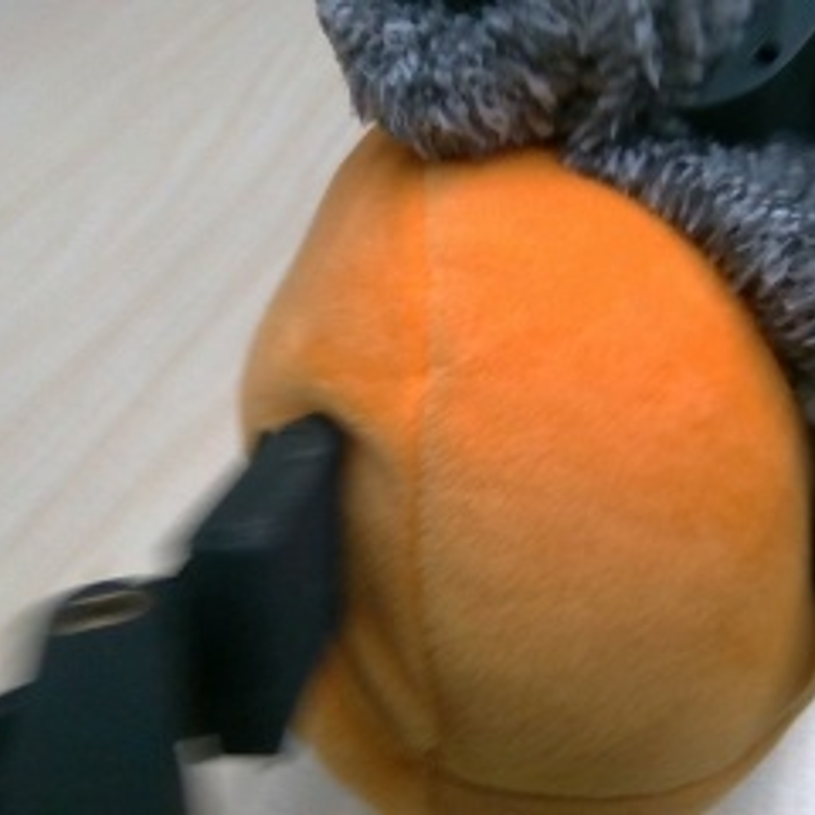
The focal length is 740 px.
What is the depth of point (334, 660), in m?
0.088
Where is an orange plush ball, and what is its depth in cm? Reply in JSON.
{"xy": [592, 636], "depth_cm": 7.9}
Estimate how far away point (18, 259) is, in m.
0.280
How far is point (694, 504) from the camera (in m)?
0.085
